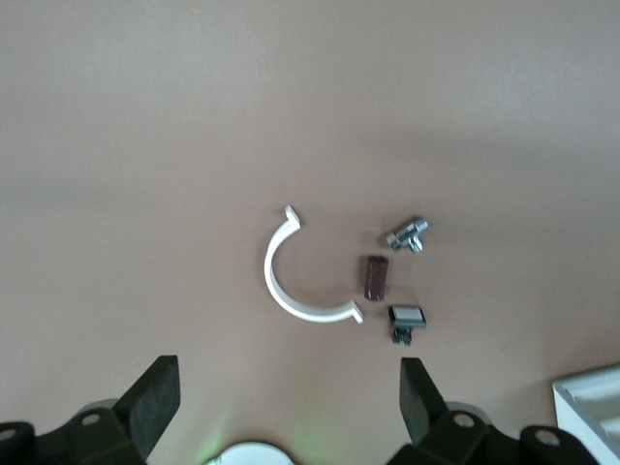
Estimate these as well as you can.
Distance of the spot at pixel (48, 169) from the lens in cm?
49.1 centimetres

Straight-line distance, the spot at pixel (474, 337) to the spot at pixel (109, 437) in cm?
58.7 centimetres

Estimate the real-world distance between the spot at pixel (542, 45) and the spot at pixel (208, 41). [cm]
39.5 centimetres

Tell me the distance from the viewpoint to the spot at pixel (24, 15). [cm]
43.0 centimetres

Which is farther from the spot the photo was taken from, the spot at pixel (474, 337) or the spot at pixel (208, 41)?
the spot at pixel (474, 337)

